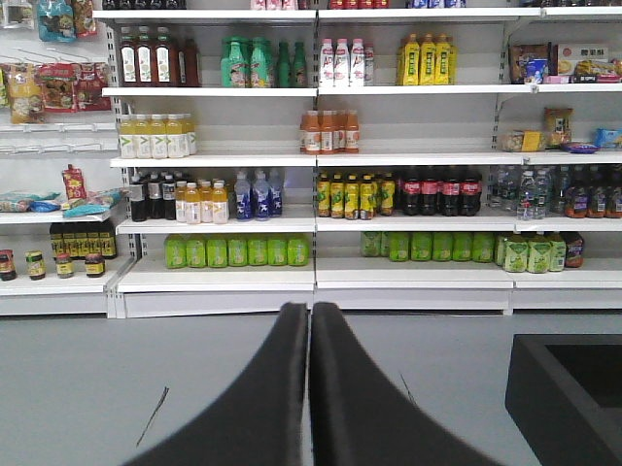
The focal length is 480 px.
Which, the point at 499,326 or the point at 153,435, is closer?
the point at 153,435

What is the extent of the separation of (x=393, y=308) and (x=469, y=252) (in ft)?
1.619

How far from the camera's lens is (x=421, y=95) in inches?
88.77

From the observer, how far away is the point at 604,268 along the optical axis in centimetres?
227.5

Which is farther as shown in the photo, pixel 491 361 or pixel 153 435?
pixel 491 361

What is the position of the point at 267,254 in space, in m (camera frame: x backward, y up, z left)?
(-2.308, -0.176, 0.198)

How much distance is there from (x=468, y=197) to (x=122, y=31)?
164.3 cm

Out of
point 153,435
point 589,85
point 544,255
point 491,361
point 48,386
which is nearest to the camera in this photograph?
point 153,435

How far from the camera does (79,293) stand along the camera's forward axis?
211.4 centimetres

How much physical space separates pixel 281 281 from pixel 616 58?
183.4cm

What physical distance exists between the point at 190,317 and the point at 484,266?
139.2cm

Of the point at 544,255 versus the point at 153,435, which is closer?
the point at 153,435

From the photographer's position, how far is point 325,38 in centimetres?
215.9

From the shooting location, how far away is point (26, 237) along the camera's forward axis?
2.423 m

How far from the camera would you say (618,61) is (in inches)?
84.84

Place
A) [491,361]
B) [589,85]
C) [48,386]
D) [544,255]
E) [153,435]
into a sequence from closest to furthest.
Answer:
[153,435] < [48,386] < [491,361] < [589,85] < [544,255]

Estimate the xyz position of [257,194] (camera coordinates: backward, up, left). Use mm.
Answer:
(-2150, 107, 233)

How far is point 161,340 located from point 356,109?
1.339m

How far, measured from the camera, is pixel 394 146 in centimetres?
232.5

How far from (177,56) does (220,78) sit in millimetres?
255

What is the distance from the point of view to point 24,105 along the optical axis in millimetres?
2208

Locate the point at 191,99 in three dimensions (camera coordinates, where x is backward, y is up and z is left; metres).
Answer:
(-2.239, 0.554, 0.543)

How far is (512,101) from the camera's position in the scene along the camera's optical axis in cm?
228.2
